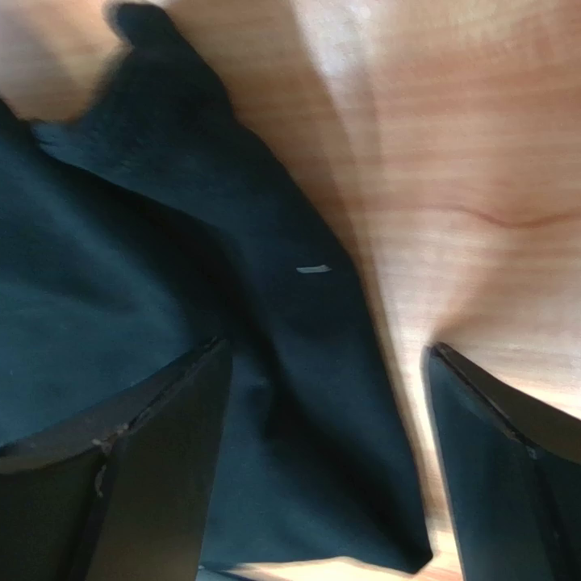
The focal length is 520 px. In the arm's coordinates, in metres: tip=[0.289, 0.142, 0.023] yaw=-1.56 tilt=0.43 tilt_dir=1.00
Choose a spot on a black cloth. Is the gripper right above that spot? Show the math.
Black cloth: at (43, 257)
Going straight down, the gripper lands at: (331, 341)
Gap right in the image: about -0.085 m
Gap up in the image: about 0.020 m
Image right, in the arm's axes = (cos(yaw), sin(yaw)) = (cos(-1.56), sin(-1.56)) = (0.011, -1.000)
Image up, in the arm's axes = (-sin(yaw), cos(yaw)) = (1.000, 0.011)
Move = gap right * image right + gap up * image up = -0.085 * (0.011, -1.000) + 0.020 * (1.000, 0.011) = (0.019, 0.085) m
Goal = tip + move = (0.289, 0.142) + (0.019, 0.085) = (0.308, 0.227) m
Length of the move = sqrt(0.019^2 + 0.085^2) = 0.087 m
Lined up (within 0.02 m)? 0.087 >= 0.02, so no
